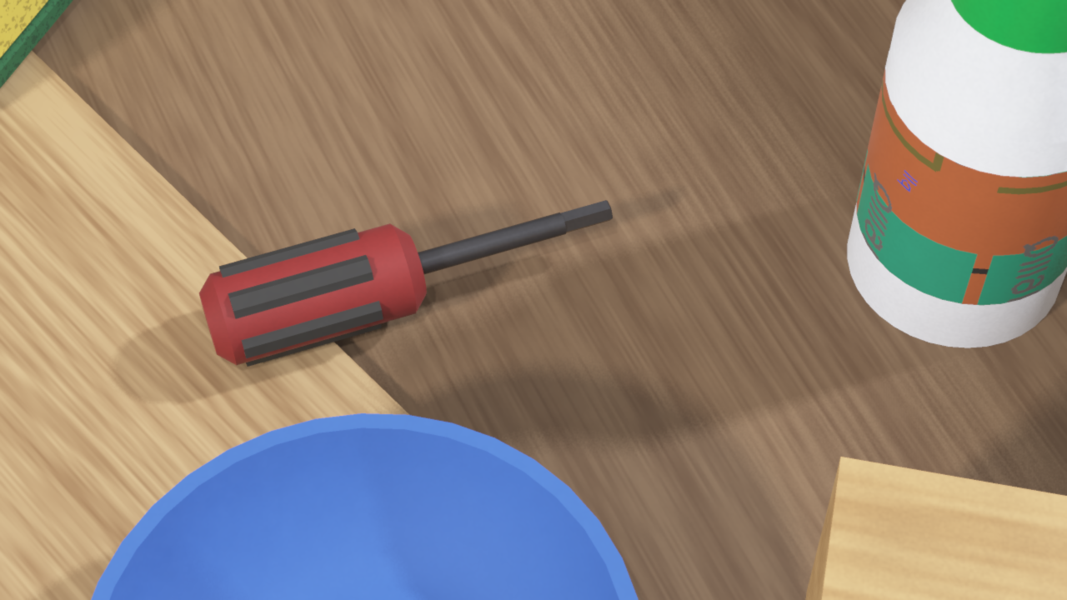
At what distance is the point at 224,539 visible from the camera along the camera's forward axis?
1.095 feet

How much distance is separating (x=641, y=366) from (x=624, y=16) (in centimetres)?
9.4

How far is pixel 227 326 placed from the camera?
14.08 inches

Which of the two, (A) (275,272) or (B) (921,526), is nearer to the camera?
(B) (921,526)

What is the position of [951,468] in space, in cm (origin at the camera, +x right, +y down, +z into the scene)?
(7.9, 3.2, 36.1)

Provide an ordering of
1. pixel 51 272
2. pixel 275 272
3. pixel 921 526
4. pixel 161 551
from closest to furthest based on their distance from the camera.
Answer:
1. pixel 921 526
2. pixel 161 551
3. pixel 275 272
4. pixel 51 272

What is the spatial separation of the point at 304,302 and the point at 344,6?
0.097m

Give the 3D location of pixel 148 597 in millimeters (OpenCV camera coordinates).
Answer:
(-65, 51, 323)

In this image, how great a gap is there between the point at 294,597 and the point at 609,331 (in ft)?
0.279

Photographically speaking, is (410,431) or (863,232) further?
(863,232)

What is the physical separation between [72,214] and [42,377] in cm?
4.0

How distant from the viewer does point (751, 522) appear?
1.165 ft

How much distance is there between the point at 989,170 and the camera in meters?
0.332

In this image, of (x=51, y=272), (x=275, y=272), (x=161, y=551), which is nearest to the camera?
(x=161, y=551)

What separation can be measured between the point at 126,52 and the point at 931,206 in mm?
184

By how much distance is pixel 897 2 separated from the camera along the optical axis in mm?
430

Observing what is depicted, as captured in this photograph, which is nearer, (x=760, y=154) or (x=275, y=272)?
(x=275, y=272)

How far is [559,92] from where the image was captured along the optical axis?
41.6cm

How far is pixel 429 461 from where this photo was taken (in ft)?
1.103

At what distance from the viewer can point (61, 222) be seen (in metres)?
0.393

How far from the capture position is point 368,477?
339 mm

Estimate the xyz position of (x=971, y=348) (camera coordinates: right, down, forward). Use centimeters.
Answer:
(8.7, 1.0, 37.7)

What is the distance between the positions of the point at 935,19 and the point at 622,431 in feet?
0.323
